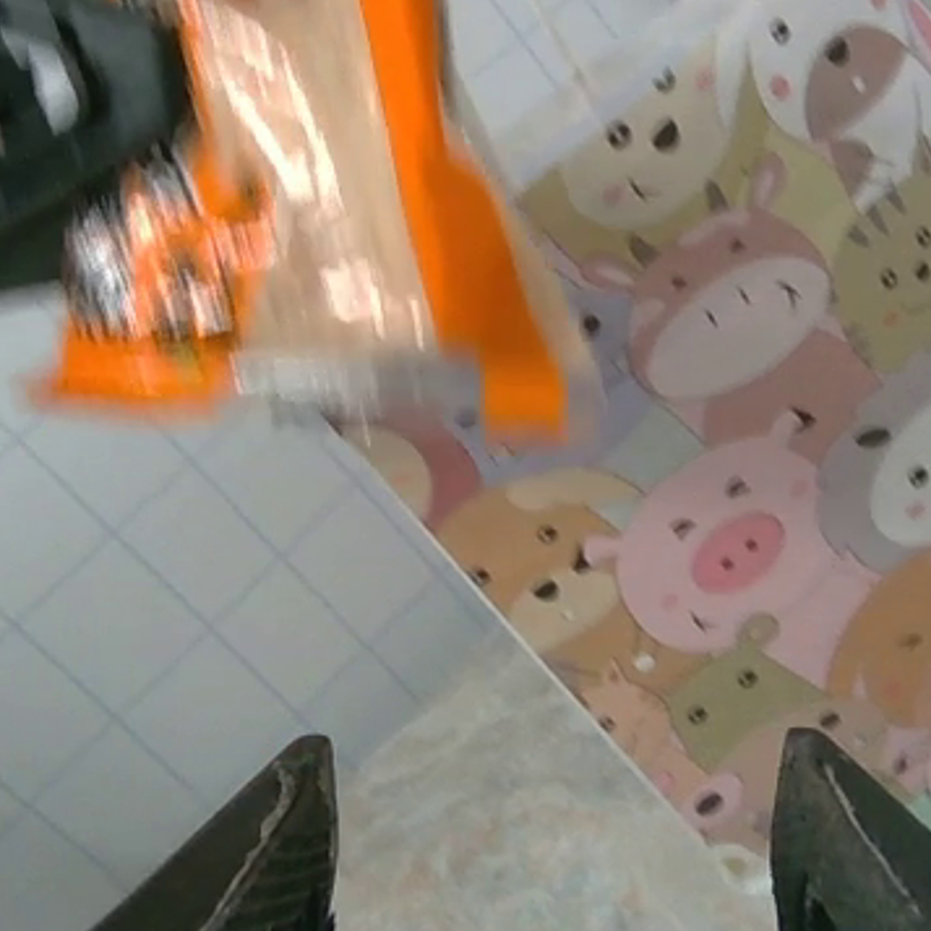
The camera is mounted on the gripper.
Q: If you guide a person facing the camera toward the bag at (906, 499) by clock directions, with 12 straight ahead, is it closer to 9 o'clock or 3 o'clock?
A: 9 o'clock
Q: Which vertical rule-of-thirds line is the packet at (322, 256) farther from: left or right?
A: Right
